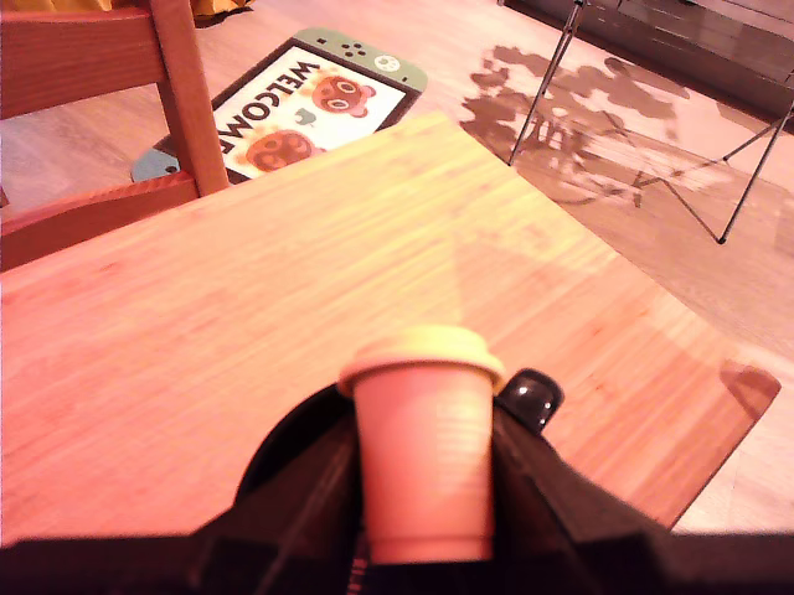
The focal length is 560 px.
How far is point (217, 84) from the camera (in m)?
1.519
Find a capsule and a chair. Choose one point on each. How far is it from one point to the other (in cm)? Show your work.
Capsule: at (422, 440), depth: about 10.1 cm
Chair: at (106, 57), depth: about 38.0 cm
Difference in the image plane: about 27.8 cm
Depth difference = 38.0 - 10.1 = 27.9 cm
Straight-line distance = sqrt(difference in the image plane^2 + depth difference^2) = sqrt(27.8^2 + 27.9^2) = 39.4 cm
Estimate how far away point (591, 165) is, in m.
1.666
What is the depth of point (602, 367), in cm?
27.6
